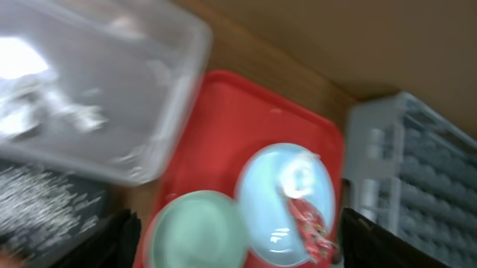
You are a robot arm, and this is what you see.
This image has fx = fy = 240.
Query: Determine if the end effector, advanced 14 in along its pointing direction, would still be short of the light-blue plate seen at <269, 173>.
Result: Nope.
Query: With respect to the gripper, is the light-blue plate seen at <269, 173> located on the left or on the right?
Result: right
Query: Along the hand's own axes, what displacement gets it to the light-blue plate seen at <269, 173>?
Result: Right: 1.9 in, down: 6.0 in and forward: 9.8 in.
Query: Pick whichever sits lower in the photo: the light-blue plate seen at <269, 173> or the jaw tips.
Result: The jaw tips.
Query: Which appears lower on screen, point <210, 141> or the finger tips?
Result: The finger tips.
